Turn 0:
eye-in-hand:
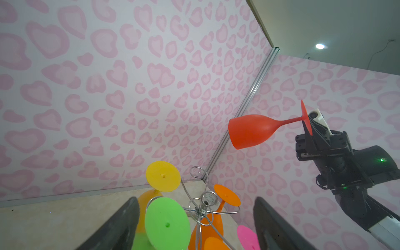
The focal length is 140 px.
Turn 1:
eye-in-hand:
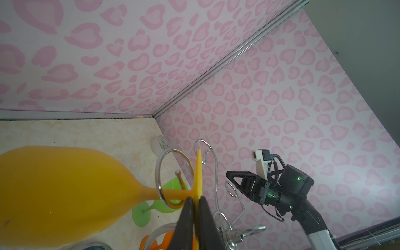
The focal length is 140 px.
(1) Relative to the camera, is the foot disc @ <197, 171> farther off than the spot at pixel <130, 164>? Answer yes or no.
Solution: no
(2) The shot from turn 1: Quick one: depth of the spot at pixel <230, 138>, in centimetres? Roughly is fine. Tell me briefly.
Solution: Around 80 cm.
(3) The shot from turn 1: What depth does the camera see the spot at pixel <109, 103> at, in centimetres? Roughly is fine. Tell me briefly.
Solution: Close to 53 cm.
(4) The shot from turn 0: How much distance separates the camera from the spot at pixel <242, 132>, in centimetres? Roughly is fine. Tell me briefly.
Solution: The spot at pixel <242, 132> sits about 36 cm away.
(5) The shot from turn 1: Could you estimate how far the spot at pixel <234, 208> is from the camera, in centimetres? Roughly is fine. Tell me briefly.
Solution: It's about 81 cm away.
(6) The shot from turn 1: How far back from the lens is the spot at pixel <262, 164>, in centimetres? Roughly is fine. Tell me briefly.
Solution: The camera is 43 cm from the spot at pixel <262, 164>.
